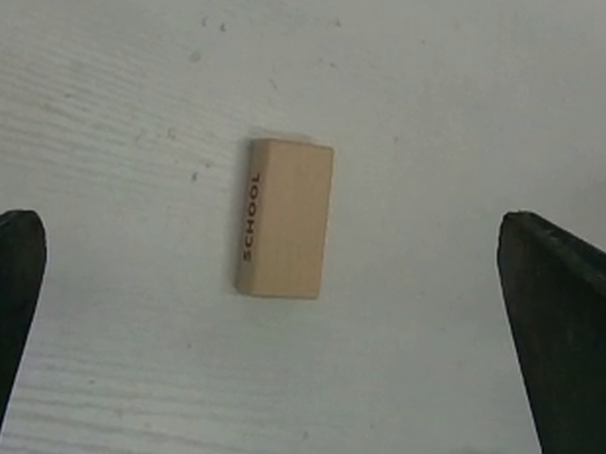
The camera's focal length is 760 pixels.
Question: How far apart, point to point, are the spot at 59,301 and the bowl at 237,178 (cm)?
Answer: Not in the image

Question: What's the z-distance of the spot at 365,326 from the camera (cm)?
Answer: 32.5 cm

Question: Tell me the distance from the viewpoint to the tan block. I need it in cm.
Answer: 28.9 cm

Question: the depth at the spot at 228,398 (cm)?
Answer: 29.6 cm

